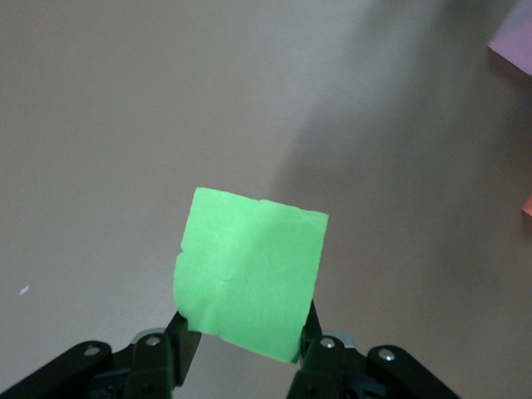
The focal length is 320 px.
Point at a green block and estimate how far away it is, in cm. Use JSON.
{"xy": [246, 266], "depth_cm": 13.0}
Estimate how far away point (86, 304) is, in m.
0.335
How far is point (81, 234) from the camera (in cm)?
33.6
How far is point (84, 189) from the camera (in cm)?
33.7
